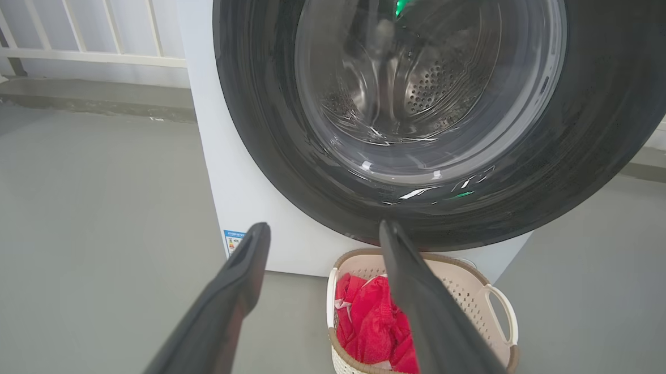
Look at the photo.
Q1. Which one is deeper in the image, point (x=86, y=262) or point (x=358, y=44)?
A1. point (x=86, y=262)

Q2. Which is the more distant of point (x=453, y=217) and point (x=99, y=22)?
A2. point (x=99, y=22)

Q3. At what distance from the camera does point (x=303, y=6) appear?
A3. 0.345 meters

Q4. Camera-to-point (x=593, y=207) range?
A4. 1.059 meters

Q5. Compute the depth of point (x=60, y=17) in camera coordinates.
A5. 0.981 meters

